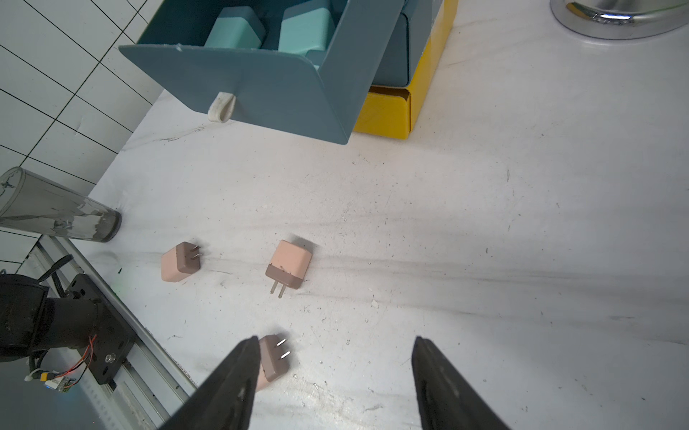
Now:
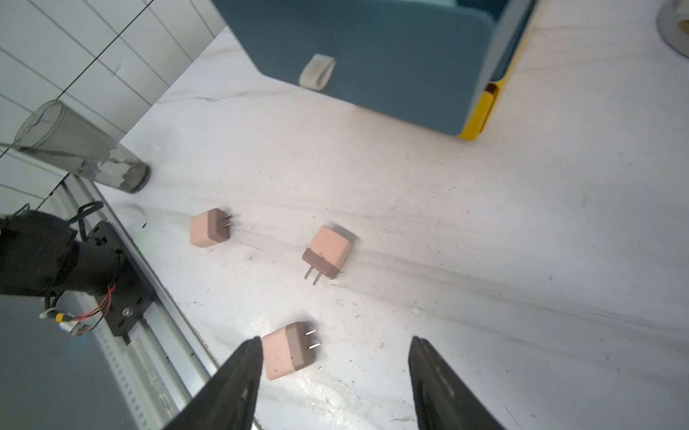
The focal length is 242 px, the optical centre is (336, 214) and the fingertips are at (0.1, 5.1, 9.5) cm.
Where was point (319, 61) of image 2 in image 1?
[221, 98]
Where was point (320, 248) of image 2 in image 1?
[280, 262]
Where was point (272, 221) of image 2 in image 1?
[239, 245]
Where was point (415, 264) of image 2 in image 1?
[369, 261]
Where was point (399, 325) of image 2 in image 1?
[361, 320]
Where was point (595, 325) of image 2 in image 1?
[528, 286]
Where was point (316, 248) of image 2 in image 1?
[276, 262]
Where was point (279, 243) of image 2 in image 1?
[246, 264]
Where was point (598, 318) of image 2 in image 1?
[530, 279]
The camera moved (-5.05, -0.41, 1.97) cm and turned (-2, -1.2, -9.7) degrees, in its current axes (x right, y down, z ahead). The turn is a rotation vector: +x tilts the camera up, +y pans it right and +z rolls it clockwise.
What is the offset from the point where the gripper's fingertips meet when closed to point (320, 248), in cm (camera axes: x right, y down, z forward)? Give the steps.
Match in image 1: (280, 262)
Lens distortion: small
Without the rotation = (280, 262) rotated by (2, 1.2, 9.7) degrees = (279, 244)
Parallax in x = 279 - 320 = -41 px
Pixels from centre = 279 - 336 = -57 px
Depth = (focal length × move right - pixels from centre × move ahead) / parallax = (242 × (-5.05) - (-57) × 1.97) / (-41) = (-1222.1 - (-112.29)) / (-41) = -1109.81 / (-41) = 27.1 cm
Right of the camera ≈ -1.8 cm
Down from the camera ≈ 3.5 cm
From the fingertips = (right, down, depth) - fingertips = (-1.8, 3.5, 27.1) - (0.1, 5.1, 9.5) = (-1.9, -1.6, 17.6) cm
Would the fingertips close on that exact spot? no
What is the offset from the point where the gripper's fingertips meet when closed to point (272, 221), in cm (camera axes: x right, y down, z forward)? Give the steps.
Match in image 1: (239, 245)
Lens distortion: small
Without the rotation = (239, 245) rotated by (2, 1.2, 9.7) degrees = (242, 220)
Parallax in x = 242 - 272 = -30 px
Pixels from centre = 242 - 336 = -94 px
Depth = (focal length × move right - pixels from centre × move ahead) / parallax = (242 × (-5.05) - (-94) × 1.97) / (-30) = (-1222.1 - (-185.18)) / (-30) = -1036.92 / (-30) = 34.6 cm
Right of the camera = (x - centre x) × depth / focal length = (272 - 336) × 34.6 / 242 = -9.2 cm
Down from the camera = (y - centre y) × depth / focal length = (221 - 214) × 34.6 / 242 = 1.0 cm
From the fingertips = (right, down, depth) - fingertips = (-9.2, 1.0, 34.6) - (0.1, 5.1, 9.5) = (-9.3, -4.1, 25.1) cm
Would the fingertips close on that exact spot? no
